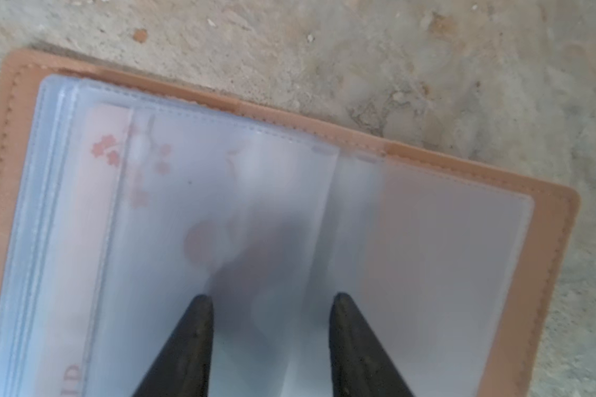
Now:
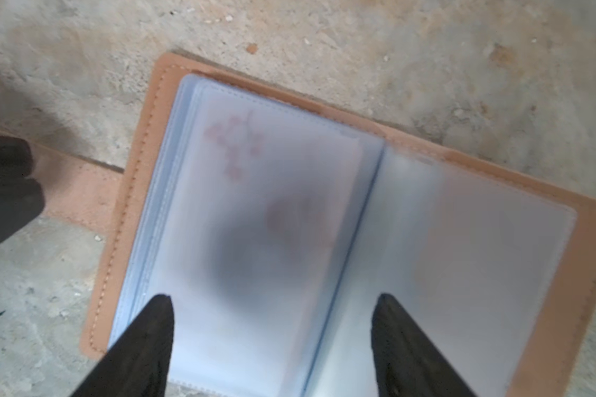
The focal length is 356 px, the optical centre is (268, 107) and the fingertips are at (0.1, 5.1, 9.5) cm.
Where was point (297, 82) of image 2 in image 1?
[203, 74]
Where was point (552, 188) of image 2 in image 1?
[503, 174]
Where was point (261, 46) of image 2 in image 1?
[152, 32]
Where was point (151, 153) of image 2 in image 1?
[11, 185]
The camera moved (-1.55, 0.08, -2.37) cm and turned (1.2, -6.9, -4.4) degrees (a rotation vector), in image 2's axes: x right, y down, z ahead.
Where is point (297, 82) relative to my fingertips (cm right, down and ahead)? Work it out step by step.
Same point in image 1: (203, 74)
Lens distortion: small
With the camera's turn undone = (203, 74) rotated by (-1.2, 6.9, 4.4) degrees = (249, 79)
Parallax in x = 249 - 297 = -48 px
Pixels from centre = 249 - 268 = -19 px
Depth = (focal length · move right - pixels from centre · move ahead) / parallax = (356 · (-1.55) - (-19) · (-2.37)) / (-48) = (-551.8 - 45.03) / (-48) = -596.83 / (-48) = 12.4 cm
Right of the camera = (x - centre x) · depth / focal length = (297 - 268) · 12.4 / 356 = 1.0 cm
Down from the camera = (y - centre y) · depth / focal length = (82 - 107) · 12.4 / 356 = -0.9 cm
Offset = (right, down, depth) - fingertips = (1.0, -0.9, 12.4) - (0.1, 5.1, 9.5) = (0.9, -6.0, 2.9) cm
Would the fingertips close on that exact spot? no
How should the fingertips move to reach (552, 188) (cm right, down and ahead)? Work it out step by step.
Same point in image 1: (503, 174)
Lens distortion: small
With the camera's turn undone = (503, 174) rotated by (-1.2, 6.9, 4.4) degrees = (565, 210)
Parallax in y = 210 - 188 = 22 px
Pixels from centre = 210 - 107 = 103 px
Depth = (focal length · move down - pixels from centre · move ahead) / parallax = (356 · 0.08 - 103 · (-2.37)) / 22 = (28.48 - (-244.11)) / 22 = 272.59 / 22 = 12.4 cm
Right of the camera ≈ 9.9 cm
Down from the camera ≈ 2.6 cm
Offset = (right, down, depth) - fingertips = (9.9, 2.6, 12.4) - (0.1, 5.1, 9.5) = (9.8, -2.5, 2.9) cm
Would the fingertips close on that exact spot? no
